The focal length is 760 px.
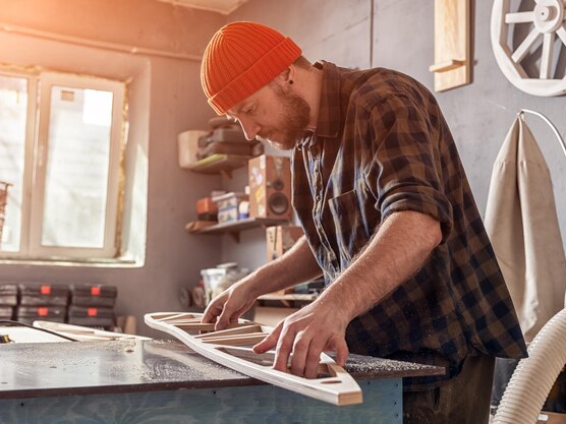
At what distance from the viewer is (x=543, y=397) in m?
2.31

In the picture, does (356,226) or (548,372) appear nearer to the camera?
(356,226)

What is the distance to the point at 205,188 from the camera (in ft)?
18.9

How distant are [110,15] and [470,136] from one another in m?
3.14

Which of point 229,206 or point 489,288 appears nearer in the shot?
point 489,288

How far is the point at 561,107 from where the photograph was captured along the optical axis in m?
2.95

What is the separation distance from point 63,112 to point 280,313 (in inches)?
95.9

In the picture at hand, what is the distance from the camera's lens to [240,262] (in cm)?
545

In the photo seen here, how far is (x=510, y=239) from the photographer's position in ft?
9.14

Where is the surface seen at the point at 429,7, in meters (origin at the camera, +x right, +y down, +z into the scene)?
(0.71, -1.00, 3.74)

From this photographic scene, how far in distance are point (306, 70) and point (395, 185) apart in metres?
0.50

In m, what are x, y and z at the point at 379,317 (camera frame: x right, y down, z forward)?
(0.20, 0.23, 1.63)

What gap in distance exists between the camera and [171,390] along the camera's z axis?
1221mm

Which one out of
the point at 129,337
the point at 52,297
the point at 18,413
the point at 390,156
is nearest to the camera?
the point at 18,413

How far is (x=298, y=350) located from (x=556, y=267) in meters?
1.76

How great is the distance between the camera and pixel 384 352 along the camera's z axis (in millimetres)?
1639

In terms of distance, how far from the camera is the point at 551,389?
8.38ft

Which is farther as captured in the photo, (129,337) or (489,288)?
(129,337)

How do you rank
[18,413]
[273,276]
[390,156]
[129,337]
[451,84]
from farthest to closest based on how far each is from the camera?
[451,84] > [129,337] > [273,276] > [390,156] > [18,413]

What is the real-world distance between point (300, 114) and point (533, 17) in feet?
5.26

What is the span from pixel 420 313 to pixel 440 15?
7.54 ft

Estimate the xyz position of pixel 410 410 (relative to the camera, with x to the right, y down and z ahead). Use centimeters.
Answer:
(27, 41, 160)

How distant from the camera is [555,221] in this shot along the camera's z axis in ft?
8.97
